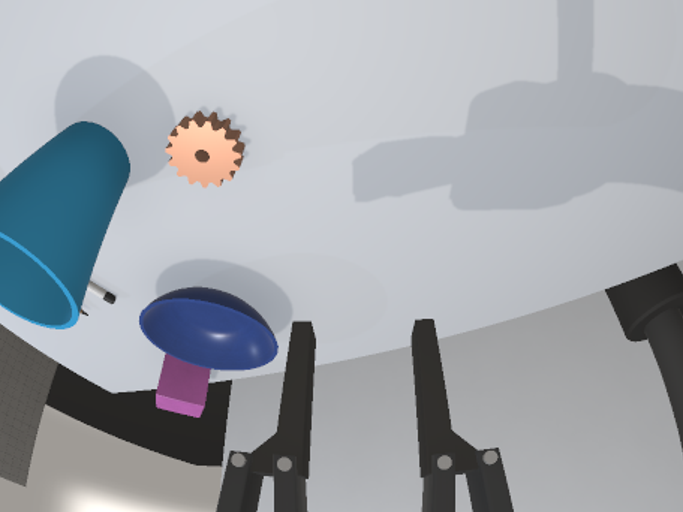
- In this picture, the block at column 181, row 386 is left of the gripper or right? Answer in JSON.
- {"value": "left"}
- how much distance between gripper fingers and the gear
I need it in metres. Answer in JSON.
- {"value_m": 0.103}
- how far forward must the claw go to be level with the bowl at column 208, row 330
I need it in metres. Answer in JSON.
- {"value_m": 0.060}
- sideways move needed to align with the cup in metres? Answer in JSON. Count left as positive.
- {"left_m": 0.112}
- What is the forward (approach-axis) distance from the jaw tips to the block at column 181, row 386 in metres? Answer in JSON.
- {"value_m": 0.028}
- How far ahead of the fingertips, in the direction they point, is the surface at column 652, row 178 in metres? Answer in JSON.
- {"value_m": 0.080}
- How far ahead along the tool axis is the surface at column 172, row 403 from the TCP in metres? Answer in JSON.
- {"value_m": 0.013}
